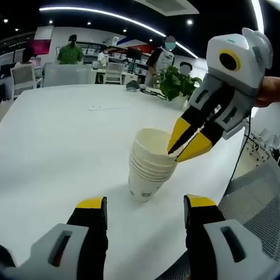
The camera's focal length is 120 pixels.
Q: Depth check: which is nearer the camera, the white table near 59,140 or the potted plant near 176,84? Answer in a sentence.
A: The nearer to the camera, of the white table near 59,140 and the potted plant near 176,84, is the white table.
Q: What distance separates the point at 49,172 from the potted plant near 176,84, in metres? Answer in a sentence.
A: The 3D distance between the point at 49,172 and the potted plant near 176,84 comes to 0.830 metres.
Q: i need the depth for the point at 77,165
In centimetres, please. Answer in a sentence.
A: The distance between the lens and the point at 77,165 is 25.7 centimetres.
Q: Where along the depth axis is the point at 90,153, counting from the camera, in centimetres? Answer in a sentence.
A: Looking through the camera, the point at 90,153 is about 30.1 centimetres away.
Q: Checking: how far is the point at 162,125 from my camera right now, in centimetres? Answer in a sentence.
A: In this image, the depth of the point at 162,125 is roughly 55.7 centimetres.
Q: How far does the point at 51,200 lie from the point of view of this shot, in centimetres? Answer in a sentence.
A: Looking through the camera, the point at 51,200 is about 16.8 centimetres away.
